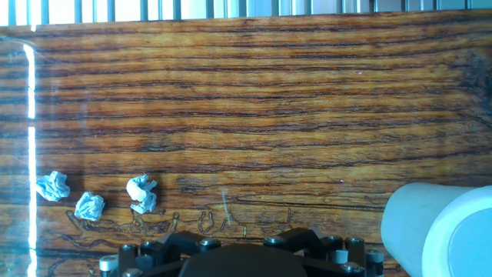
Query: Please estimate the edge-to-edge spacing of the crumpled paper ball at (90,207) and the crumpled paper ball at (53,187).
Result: 1.5 centimeters
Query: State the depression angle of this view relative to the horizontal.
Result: 89 degrees
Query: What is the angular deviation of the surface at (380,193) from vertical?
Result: 90 degrees
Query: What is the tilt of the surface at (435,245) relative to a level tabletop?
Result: 40 degrees
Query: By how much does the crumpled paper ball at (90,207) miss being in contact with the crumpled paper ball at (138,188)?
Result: 2.9 centimeters
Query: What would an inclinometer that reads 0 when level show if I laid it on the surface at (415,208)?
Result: 84 degrees
